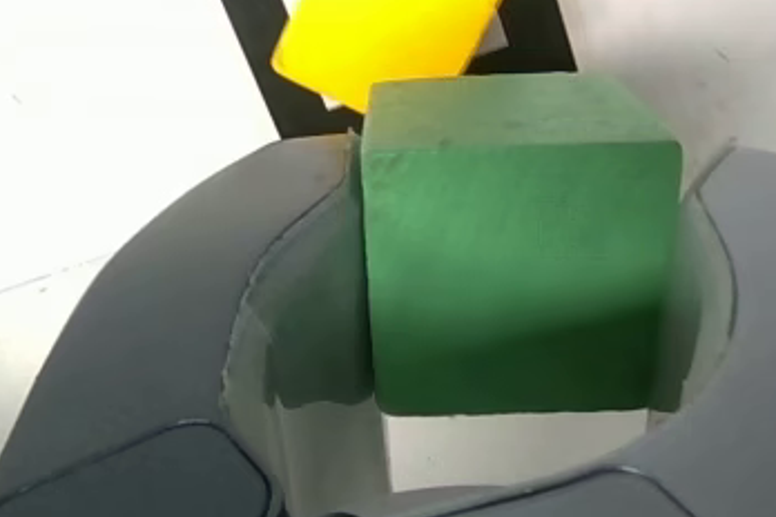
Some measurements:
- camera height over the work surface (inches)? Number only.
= 10.9
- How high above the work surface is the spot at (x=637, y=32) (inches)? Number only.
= 0.0
